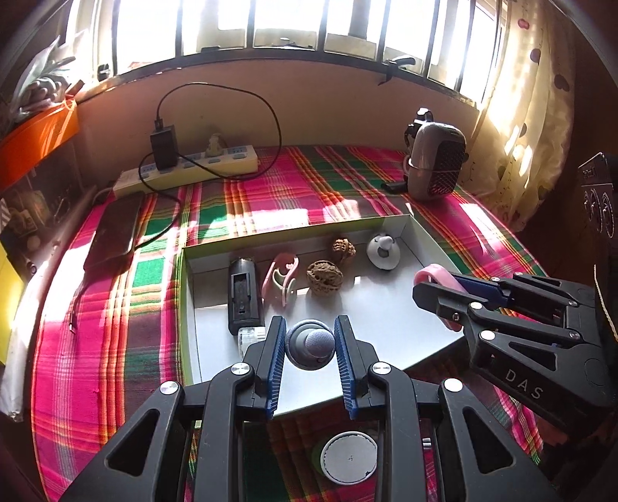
Query: For the log: distance between the white disc at pixel 350,458 and the grey knob at pixel 310,345 (mm)?
Result: 76 mm
Query: For the log: distance between the spot at pixel 207,360 and the spot at pixel 197,327 (mm)?
Result: 30 mm
Query: For the log: distance between the black bar at pixel 243,294 and the tray at pixel 386,309 (mm)?
Result: 125 mm
Query: For the log: distance between the spot at pixel 165,245 and the spot at pixel 367,271 (mm)?
Result: 223 mm
